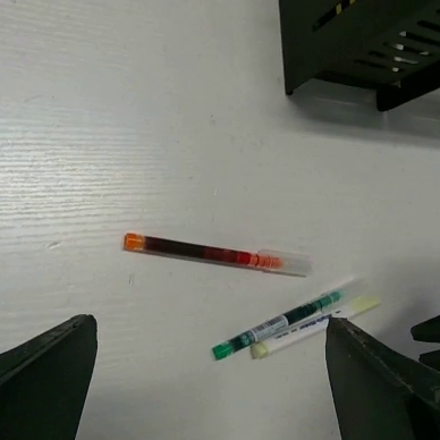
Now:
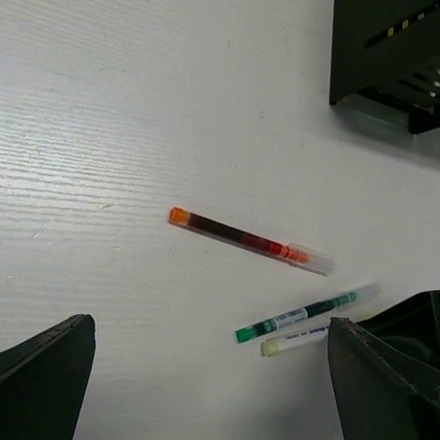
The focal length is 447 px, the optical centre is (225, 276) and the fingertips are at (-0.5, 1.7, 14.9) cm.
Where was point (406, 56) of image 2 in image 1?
[357, 35]
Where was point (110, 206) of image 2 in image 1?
[58, 243]
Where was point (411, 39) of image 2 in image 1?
[358, 17]
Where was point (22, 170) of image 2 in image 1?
out of view
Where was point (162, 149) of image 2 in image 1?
[107, 173]
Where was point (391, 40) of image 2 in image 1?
[340, 18]
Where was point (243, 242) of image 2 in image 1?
[207, 257]
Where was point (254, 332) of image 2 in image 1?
[231, 348]
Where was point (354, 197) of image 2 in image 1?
[325, 190]
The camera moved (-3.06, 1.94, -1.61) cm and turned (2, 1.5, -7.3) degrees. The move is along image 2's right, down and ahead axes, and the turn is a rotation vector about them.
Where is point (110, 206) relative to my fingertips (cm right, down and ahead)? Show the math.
In image 1: (58, 243)
Lens distortion: small
Without the rotation = (58, 243) rotated by (-2, -1.5, 7.3) degrees = (50, 237)
Parallax in x = 50 − 110 = -60 px
Pixels from centre = 50 − 225 = -175 px
Depth = (focal length × move right − pixels from centre × move ahead) ÷ parallax = (447 × (-3.06) − (-175) × (-1.61)) ÷ (-60) = (-1367.82 − 281.75) ÷ (-60) = -1649.57 ÷ (-60) = 27.5 cm
Right of the camera = (x − centre x) × depth ÷ focal length = (110 − 225) × 27.5 ÷ 447 = -7.1 cm
Down from the camera = (y − centre y) × depth ÷ focal length = (206 − 276) × 27.5 ÷ 447 = -4.3 cm
From the fingertips = (right, down, depth) − fingertips = (-7.1, -4.3, 27.5) − (-0.5, 1.7, 14.9) = (-6.6, -6.0, 12.6) cm
Would the fingertips close on that exact spot? no
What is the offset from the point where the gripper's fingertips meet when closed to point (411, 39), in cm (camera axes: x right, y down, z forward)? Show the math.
In image 1: (358, 17)
Lens distortion: small
Without the rotation = (358, 17) rotated by (-2, -1.5, 7.3) degrees = (373, 57)
Parallax in x = 373 − 411 = -38 px
Pixels from centre = 373 − 225 = 148 px
Depth = (focal length × move right − pixels from centre × move ahead) ÷ parallax = (447 × (-3.06) − 148 × (-1.61)) ÷ (-38) = (-1367.82 − (-238.28)) ÷ (-38) = -1129.54 ÷ (-38) = 29.7 cm
Right of the camera ≈ 12.5 cm
Down from the camera ≈ -16.0 cm
From the fingertips = (right, down, depth) − fingertips = (12.5, -16.0, 29.7) − (-0.5, 1.7, 14.9) = (13.0, -17.7, 14.8) cm
Would the fingertips close on that exact spot? no
